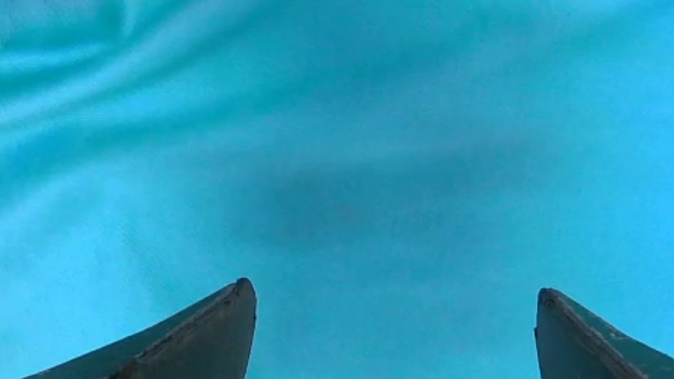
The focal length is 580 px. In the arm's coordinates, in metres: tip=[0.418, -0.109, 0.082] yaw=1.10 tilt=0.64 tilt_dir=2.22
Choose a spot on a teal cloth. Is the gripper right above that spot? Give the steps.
Teal cloth: pixel (413, 98)
Spot straight below the gripper: (344, 223)
Gap right in the picture ≈ 0.026 m
Gap up in the picture ≈ 0.044 m
Picture right, in the arm's axes = (cos(yaw), sin(yaw)) = (cos(1.10), sin(1.10)) = (0.454, 0.891)
Picture up, in the arm's axes = (-sin(yaw), cos(yaw)) = (-0.891, 0.454)
Move = gap right × picture right + gap up × picture up = 0.026 × (0.454, 0.891) + 0.044 × (-0.891, 0.454) = (-0.027, 0.043) m
New position = tip + move = (0.418, -0.109) + (-0.027, 0.043) = (0.391, -0.066) m
Distance to move = √((-0.027)² + 0.043²) = 0.051 m
Lined up (within 0.02 m)? 0.051 ≥ 0.02, so no
